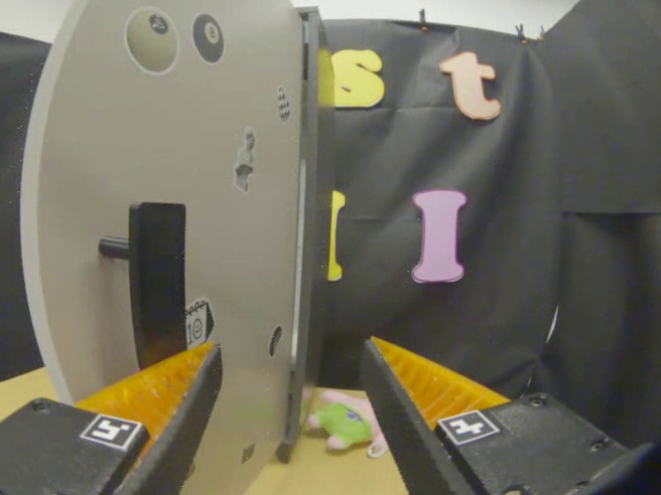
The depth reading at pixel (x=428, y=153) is 88 cm.
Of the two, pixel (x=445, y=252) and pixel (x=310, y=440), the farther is pixel (x=445, y=252).
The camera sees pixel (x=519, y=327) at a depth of 85 cm.
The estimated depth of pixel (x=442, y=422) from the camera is 8 cm.
